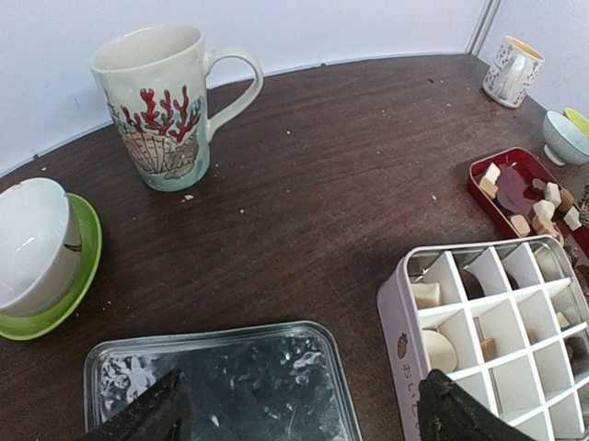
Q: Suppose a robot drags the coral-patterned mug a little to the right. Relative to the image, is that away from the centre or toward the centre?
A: toward the centre
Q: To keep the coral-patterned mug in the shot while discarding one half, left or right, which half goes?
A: right
